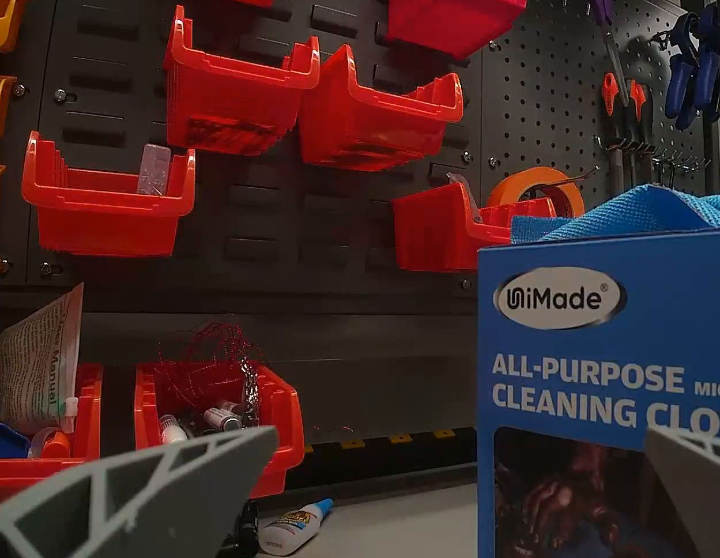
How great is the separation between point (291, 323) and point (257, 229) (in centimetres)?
9.7

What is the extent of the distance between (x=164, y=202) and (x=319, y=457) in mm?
342

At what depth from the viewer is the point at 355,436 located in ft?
1.852

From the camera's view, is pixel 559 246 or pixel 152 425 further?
pixel 152 425

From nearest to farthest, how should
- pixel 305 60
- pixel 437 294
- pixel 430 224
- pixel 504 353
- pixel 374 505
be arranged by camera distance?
pixel 504 353, pixel 305 60, pixel 430 224, pixel 374 505, pixel 437 294

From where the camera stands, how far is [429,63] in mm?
641

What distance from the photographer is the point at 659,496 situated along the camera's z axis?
165 mm

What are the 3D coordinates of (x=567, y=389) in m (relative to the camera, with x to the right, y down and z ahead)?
(0.075, 0.041, 0.197)

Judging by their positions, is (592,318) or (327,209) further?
(327,209)

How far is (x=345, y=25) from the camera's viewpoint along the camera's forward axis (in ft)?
1.974

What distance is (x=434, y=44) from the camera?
24.11 inches

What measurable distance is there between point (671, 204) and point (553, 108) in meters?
0.512

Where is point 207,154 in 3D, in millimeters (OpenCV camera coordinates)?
(-146, -118, 545)

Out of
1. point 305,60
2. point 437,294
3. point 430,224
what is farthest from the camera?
point 437,294

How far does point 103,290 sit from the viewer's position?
505mm

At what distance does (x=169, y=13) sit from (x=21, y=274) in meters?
0.272

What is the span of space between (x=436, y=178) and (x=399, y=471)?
1.127 feet

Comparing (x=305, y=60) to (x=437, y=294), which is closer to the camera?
(x=305, y=60)

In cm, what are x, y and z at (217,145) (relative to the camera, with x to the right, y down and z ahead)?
(-12.6, -11.6, 50.2)

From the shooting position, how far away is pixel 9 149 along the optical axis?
481mm

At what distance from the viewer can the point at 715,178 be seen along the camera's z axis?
0.838 metres

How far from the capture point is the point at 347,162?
0.549 meters
